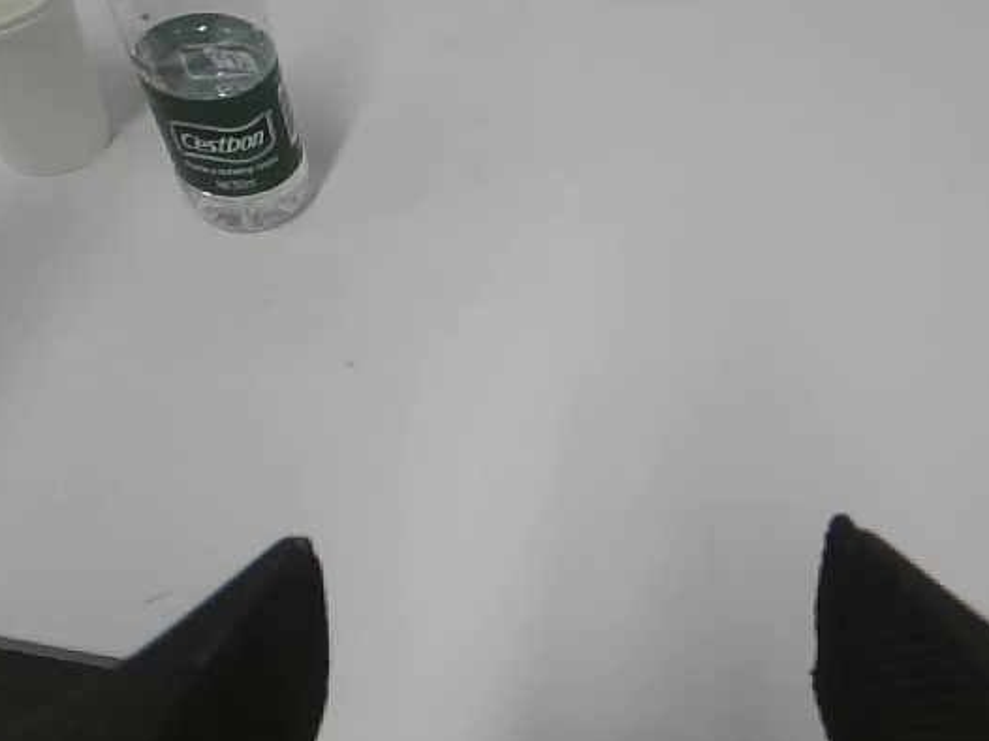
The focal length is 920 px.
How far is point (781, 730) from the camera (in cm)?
33.3
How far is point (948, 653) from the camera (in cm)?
8.8
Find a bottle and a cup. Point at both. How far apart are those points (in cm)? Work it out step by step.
Bottle: pixel (220, 110), depth ~ 38.8 cm
Cup: pixel (34, 74), depth ~ 41.7 cm
Offset in the image plane ~ 9.8 cm
Depth offset = 41.7 - 38.8 = 2.9 cm
Straight-line distance = sqrt(offset in the image plane**2 + depth offset**2) = sqrt(9.8**2 + 2.9**2) = 10.2 cm
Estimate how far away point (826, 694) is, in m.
0.12
